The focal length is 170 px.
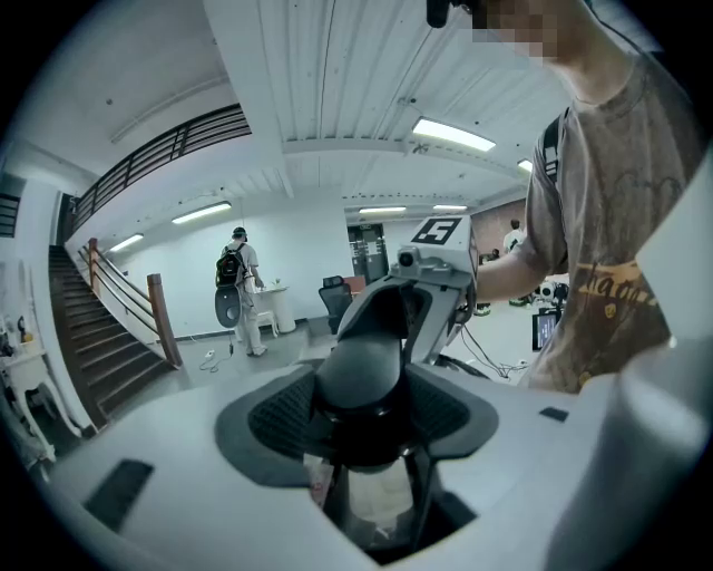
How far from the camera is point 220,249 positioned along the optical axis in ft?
8.66

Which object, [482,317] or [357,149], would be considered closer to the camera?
[357,149]

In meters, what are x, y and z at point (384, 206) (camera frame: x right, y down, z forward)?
(0.659, -1.818, 3.713)

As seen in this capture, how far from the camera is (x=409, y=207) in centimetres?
478.6

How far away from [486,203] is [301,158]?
18.517ft

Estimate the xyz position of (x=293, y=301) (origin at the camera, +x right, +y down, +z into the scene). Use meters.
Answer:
(-1.207, 0.338, 3.066)

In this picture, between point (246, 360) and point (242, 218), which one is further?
point (242, 218)

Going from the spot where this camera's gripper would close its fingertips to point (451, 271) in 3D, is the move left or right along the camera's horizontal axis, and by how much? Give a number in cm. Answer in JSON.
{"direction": "right", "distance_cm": 9.6}

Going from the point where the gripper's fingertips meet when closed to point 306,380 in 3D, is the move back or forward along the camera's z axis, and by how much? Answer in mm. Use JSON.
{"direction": "back", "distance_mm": 30}

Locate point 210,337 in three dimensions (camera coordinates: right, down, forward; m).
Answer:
(-2.936, 1.070, 2.631)

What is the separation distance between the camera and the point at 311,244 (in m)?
3.07

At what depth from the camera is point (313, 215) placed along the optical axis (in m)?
3.04

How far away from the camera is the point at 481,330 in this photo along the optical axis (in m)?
2.12

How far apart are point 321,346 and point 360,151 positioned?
2890 millimetres

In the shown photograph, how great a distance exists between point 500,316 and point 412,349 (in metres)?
3.42

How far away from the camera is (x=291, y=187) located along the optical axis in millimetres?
2468

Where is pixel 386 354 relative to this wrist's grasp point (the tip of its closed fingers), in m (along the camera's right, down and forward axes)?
(0.013, -0.002, 0.006)

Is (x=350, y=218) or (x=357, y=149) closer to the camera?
(x=357, y=149)

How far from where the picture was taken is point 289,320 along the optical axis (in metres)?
2.64

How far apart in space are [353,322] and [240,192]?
3.57 m

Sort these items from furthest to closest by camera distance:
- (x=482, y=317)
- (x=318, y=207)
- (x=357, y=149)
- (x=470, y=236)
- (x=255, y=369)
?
(x=318, y=207)
(x=482, y=317)
(x=357, y=149)
(x=255, y=369)
(x=470, y=236)

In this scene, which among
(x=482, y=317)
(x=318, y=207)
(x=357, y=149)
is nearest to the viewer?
(x=357, y=149)

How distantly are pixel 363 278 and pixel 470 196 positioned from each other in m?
4.42

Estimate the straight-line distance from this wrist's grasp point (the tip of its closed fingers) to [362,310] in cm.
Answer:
7.0

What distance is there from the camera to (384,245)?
19.412 ft

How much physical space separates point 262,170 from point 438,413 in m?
3.09

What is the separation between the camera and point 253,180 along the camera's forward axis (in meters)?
2.25
